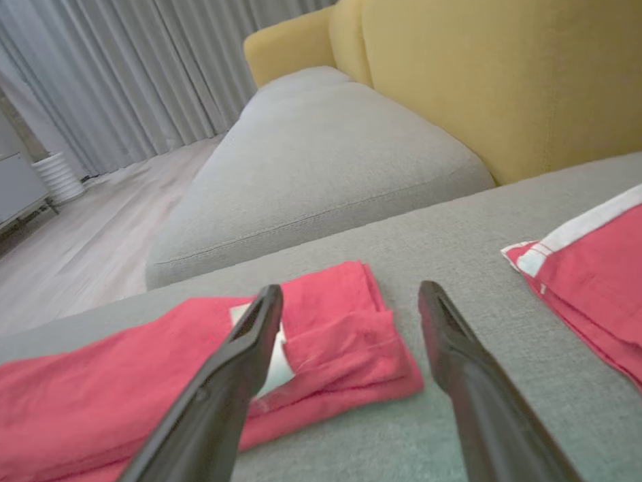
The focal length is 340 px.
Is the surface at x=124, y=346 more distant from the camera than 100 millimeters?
yes
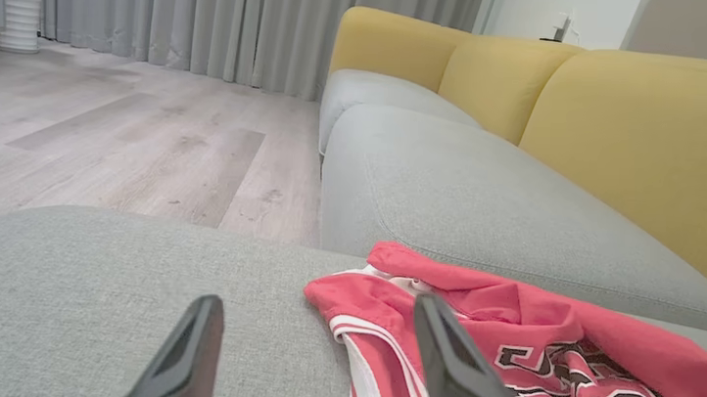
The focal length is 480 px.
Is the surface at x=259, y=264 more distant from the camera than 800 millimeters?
no
